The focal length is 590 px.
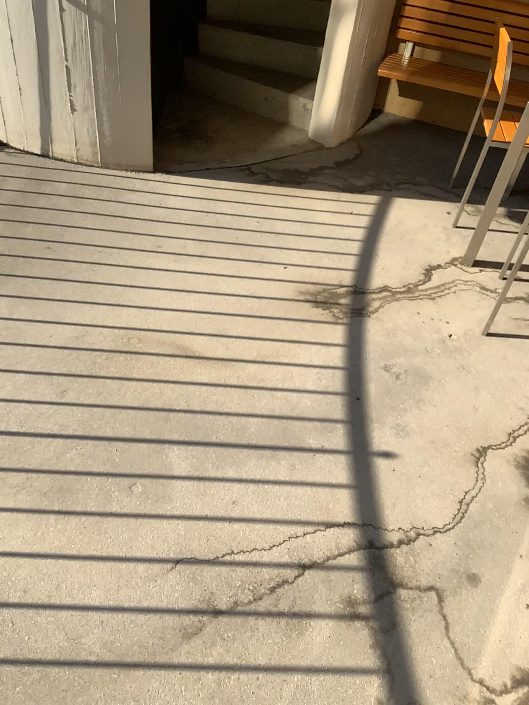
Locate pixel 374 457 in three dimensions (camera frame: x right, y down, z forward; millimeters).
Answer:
(342, 334, 1849)

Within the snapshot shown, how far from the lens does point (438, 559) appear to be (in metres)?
1.62

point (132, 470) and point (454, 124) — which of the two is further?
point (454, 124)

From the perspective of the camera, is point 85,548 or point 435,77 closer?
point 85,548

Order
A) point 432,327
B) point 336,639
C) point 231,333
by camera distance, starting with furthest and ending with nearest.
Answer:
point 432,327 → point 231,333 → point 336,639

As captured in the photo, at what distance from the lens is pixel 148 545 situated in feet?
5.07

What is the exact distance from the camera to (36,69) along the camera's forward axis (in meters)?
2.71

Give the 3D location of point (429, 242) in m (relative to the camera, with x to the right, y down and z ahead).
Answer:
(0.79, -0.52, 2.84)

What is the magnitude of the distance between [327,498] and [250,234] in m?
1.41

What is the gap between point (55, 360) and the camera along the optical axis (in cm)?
199

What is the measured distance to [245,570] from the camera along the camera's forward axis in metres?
1.53

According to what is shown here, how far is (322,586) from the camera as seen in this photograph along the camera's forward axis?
152 cm

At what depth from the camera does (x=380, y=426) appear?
6.38ft

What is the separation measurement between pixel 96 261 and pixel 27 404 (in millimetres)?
781

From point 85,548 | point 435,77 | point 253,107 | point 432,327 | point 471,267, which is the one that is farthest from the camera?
point 253,107

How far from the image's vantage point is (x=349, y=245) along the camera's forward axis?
2.73m

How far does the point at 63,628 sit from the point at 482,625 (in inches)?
40.5

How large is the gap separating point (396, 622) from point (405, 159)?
277 cm

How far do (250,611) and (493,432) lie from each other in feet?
3.39

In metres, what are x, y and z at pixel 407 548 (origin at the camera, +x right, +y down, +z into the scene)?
(0.39, 0.55, 1.63)

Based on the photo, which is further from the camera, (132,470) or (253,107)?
(253,107)

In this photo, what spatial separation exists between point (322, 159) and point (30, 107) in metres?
1.56

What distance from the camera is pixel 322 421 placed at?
1929 millimetres
